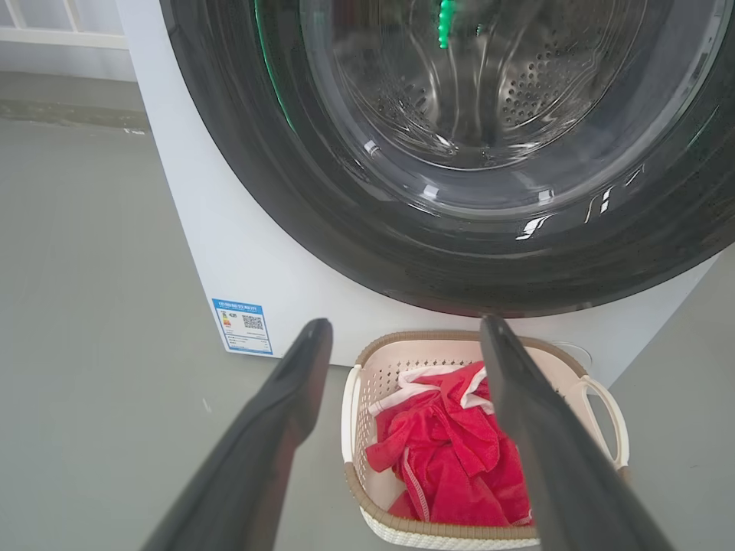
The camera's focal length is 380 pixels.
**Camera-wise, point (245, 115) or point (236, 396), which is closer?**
Point (245, 115).

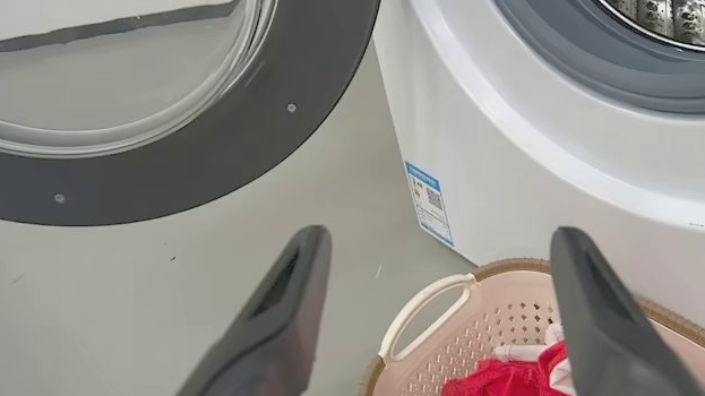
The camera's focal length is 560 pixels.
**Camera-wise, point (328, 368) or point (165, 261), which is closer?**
Point (328, 368).

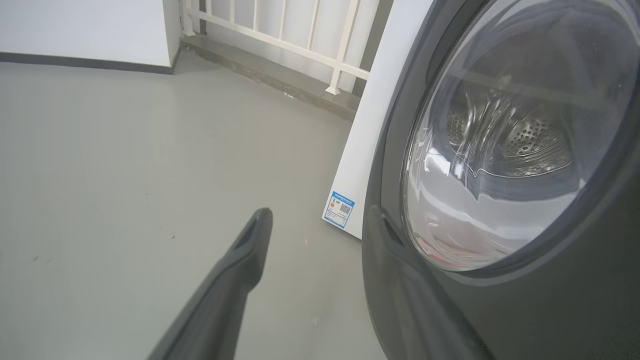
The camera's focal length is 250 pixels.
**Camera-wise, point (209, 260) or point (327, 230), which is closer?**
Point (209, 260).

